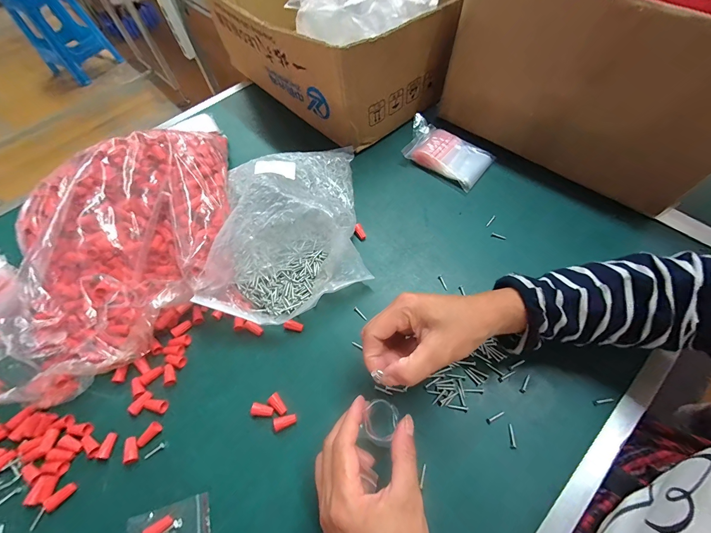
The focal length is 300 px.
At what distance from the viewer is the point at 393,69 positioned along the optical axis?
0.423 m

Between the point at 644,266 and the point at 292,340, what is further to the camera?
the point at 292,340

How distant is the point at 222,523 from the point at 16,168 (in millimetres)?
2243

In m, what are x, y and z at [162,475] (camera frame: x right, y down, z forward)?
(-0.189, 0.205, 0.299)

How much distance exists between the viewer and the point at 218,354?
0.355m

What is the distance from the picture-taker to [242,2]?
0.577 m

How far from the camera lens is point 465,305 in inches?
10.36

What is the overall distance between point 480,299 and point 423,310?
0.188ft

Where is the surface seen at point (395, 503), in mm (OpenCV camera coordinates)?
(29, 171, 220)

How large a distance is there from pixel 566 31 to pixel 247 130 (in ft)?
1.565

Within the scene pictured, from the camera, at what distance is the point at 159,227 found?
379mm

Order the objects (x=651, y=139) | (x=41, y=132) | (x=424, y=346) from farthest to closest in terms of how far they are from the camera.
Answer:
(x=41, y=132) > (x=651, y=139) > (x=424, y=346)

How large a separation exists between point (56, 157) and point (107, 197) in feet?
6.486

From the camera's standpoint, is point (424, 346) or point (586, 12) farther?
point (586, 12)

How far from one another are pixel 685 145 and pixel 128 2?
2.051 metres

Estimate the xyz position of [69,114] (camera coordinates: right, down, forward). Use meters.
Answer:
(-1.727, -0.921, 1.837)

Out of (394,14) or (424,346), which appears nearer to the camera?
(424,346)

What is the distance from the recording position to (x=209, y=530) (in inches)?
10.91

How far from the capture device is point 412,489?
0.230 meters

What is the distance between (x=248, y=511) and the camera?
0.930 feet

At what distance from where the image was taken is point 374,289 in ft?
1.260

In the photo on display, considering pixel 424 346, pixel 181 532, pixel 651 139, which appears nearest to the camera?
pixel 424 346

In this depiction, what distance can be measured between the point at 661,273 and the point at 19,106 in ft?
9.559
